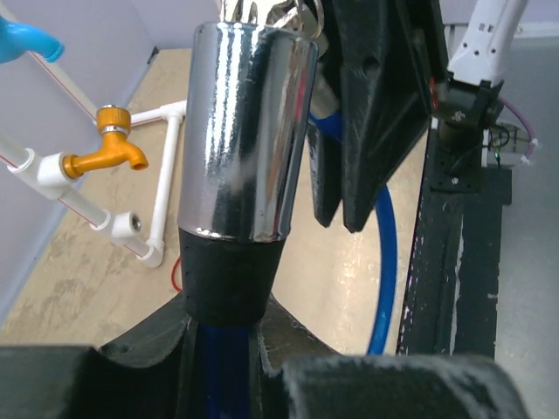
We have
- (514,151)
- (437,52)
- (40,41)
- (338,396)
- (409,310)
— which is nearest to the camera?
(338,396)

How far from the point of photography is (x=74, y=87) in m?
0.767

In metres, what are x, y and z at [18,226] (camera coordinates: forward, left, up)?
(0.726, 0.535, -0.035)

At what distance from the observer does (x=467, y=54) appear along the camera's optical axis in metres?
0.500

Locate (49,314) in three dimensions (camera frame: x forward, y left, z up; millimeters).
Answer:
(670, 434, -198)

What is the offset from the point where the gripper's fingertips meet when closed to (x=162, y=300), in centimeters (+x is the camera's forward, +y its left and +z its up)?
(48.6, 18.3, -13.2)

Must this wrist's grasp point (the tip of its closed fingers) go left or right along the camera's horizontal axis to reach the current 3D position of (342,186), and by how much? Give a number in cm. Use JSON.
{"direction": "right", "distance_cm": 5.1}

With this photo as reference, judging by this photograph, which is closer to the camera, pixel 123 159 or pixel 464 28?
pixel 123 159

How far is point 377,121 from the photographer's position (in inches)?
7.41

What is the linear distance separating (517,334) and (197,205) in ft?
1.805

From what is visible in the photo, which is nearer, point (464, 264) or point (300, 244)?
point (464, 264)

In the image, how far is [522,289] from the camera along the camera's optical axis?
1.698 feet

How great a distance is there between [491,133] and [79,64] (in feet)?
2.739

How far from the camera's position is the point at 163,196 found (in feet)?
2.355

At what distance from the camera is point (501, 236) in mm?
558

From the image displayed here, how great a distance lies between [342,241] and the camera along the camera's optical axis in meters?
0.615

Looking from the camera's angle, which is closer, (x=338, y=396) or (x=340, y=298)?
(x=338, y=396)

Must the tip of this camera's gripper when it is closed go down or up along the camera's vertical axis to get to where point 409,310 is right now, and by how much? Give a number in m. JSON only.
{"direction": "down", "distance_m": 0.116}

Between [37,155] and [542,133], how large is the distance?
72.9cm

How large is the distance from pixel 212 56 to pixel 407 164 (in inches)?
25.09

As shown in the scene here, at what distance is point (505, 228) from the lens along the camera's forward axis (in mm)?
563

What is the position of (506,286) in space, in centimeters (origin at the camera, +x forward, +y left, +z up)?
(52.4, -30.4, -10.4)

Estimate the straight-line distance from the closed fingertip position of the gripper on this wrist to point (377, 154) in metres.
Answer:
0.100

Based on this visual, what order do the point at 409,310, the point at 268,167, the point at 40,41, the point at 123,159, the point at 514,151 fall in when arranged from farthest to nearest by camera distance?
1. the point at 514,151
2. the point at 409,310
3. the point at 123,159
4. the point at 40,41
5. the point at 268,167

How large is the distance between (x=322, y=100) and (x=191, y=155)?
12.7cm

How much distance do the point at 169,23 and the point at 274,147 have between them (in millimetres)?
1057

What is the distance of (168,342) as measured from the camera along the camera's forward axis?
0.243 ft
